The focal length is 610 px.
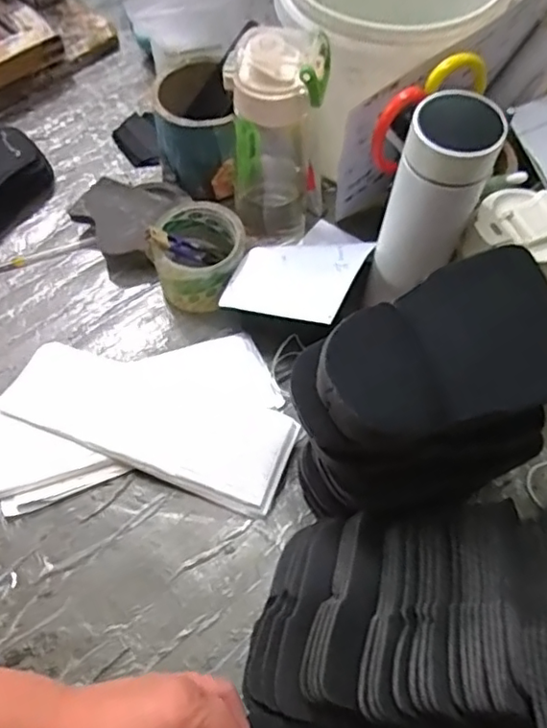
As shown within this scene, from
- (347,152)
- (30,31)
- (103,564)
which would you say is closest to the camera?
(103,564)

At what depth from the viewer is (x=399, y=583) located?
42.5 cm

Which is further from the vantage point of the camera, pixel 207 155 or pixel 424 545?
pixel 207 155

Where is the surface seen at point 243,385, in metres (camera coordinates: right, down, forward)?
(-0.028, 0.020, 0.560)

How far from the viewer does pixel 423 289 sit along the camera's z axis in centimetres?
38.8

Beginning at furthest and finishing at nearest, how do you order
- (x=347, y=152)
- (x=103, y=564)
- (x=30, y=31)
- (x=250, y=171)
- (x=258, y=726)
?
(x=30, y=31) → (x=250, y=171) → (x=347, y=152) → (x=103, y=564) → (x=258, y=726)

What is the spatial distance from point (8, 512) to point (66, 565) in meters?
0.071

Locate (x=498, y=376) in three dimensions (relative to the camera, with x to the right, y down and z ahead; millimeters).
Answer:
(129, 7, 352)

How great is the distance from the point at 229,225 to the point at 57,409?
0.824 ft

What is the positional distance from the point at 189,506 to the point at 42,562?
13.0 centimetres

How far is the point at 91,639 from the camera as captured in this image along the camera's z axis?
1.514 feet

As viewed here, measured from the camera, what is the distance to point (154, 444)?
525mm

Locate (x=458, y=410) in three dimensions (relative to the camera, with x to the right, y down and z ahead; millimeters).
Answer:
(107, 27, 355)

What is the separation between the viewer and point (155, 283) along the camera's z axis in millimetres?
631

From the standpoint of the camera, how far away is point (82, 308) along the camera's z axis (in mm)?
625

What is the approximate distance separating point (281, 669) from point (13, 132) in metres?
0.635

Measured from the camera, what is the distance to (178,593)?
1.590ft

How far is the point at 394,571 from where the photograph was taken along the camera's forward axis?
432 millimetres

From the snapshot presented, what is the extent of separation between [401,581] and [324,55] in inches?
16.17

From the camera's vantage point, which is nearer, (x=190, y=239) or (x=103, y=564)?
(x=103, y=564)

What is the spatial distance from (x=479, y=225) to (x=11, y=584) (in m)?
0.469

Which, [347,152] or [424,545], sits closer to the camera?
[424,545]

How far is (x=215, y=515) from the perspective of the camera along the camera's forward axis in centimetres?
51.7
